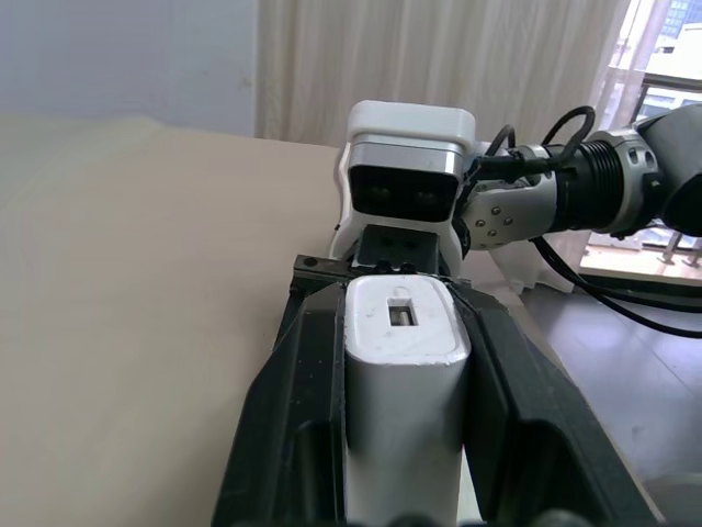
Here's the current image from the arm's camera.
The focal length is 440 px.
[request] What is the depth value of the spot at pixel (421, 83)?
(A) 5.3 meters
(B) 1.4 meters
(C) 0.7 meters
(D) 2.8 meters
[reply] B
[request] Between the spot at pixel (610, 181) and the spot at pixel (2, 460), which is at greater depth?
(A) the spot at pixel (610, 181)
(B) the spot at pixel (2, 460)
[reply] A
[request] Find the real distance, not the image one, between the spot at pixel (431, 18) and the spot at pixel (421, 83). Use m.
[reply] 0.2 meters
